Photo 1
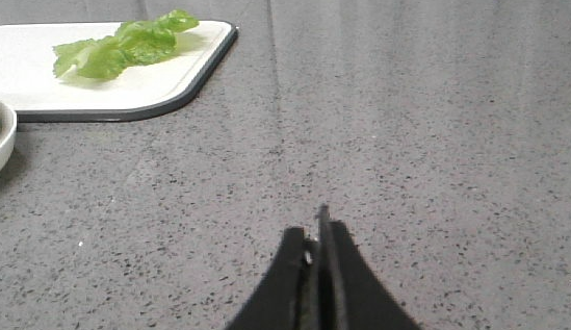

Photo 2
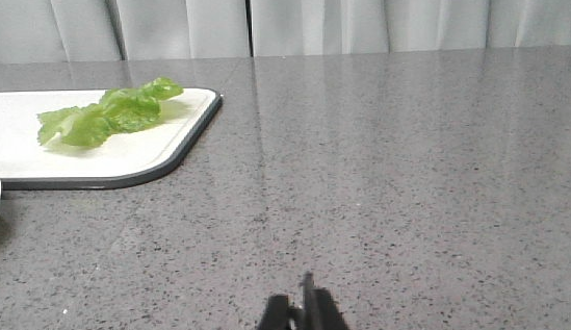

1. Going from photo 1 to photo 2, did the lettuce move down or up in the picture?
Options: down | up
down
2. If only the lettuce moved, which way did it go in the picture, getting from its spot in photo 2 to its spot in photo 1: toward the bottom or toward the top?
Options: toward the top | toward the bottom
toward the top
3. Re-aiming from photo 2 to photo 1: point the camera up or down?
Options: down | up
down
